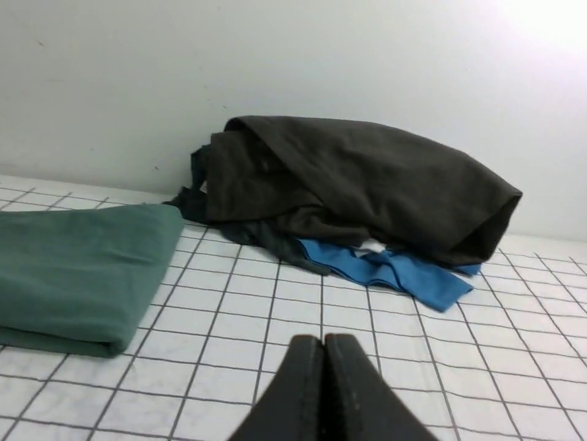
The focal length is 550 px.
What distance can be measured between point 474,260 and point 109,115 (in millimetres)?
510

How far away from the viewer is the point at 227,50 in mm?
714

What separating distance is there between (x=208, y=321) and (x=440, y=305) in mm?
235

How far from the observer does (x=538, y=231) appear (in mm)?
788

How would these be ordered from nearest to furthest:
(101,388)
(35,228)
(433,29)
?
(101,388)
(35,228)
(433,29)

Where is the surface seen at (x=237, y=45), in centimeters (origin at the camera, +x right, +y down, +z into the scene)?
(-7.1, -22.2, 71.0)

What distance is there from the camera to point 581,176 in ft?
2.454

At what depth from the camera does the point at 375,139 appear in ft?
2.217

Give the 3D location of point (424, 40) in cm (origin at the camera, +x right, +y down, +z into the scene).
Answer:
(16.0, -22.0, 68.1)

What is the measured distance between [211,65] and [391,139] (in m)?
0.252

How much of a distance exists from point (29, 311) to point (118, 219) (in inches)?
7.01

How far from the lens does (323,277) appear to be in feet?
1.957

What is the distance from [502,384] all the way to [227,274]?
0.924 feet

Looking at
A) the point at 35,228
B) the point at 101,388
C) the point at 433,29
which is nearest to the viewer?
the point at 101,388

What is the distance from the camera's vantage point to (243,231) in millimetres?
660

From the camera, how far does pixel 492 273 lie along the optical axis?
0.659m

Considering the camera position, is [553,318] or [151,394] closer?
[151,394]

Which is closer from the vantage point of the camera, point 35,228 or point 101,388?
point 101,388

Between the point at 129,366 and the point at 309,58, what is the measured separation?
1.484 ft

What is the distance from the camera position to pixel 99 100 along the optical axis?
755 millimetres

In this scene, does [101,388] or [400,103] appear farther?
[400,103]

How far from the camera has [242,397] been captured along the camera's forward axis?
39.2 centimetres

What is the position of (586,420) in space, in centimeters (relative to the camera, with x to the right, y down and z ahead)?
(21.9, 15.0, 41.0)
